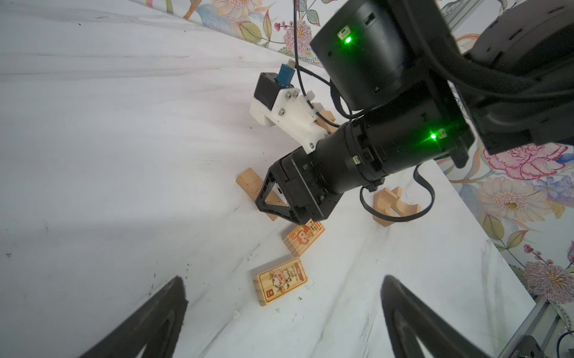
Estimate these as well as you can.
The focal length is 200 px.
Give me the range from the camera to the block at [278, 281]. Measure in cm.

About 22.5 cm.

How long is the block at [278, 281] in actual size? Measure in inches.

It comes to about 2.4 in.

